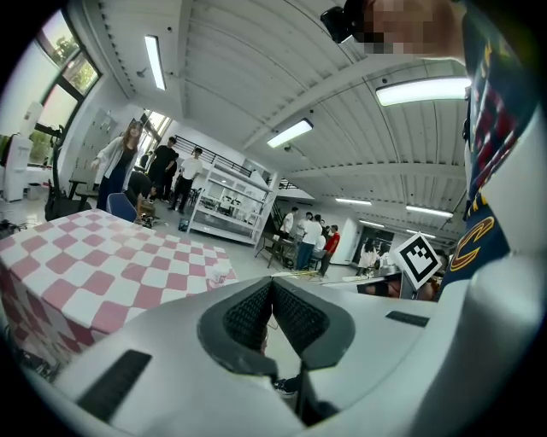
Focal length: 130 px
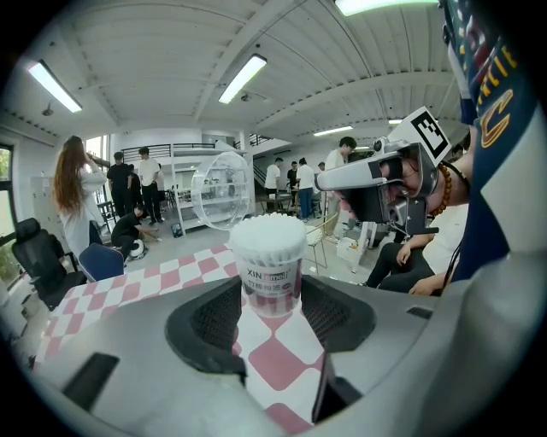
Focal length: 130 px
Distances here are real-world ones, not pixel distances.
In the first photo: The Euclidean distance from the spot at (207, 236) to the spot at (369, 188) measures 4.73 metres.
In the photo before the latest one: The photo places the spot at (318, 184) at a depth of 4.60 metres.
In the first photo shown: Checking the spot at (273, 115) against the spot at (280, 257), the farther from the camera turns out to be the spot at (280, 257).
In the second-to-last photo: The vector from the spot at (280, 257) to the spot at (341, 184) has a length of 2.99 metres.
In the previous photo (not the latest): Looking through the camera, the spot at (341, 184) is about 3.84 metres away.
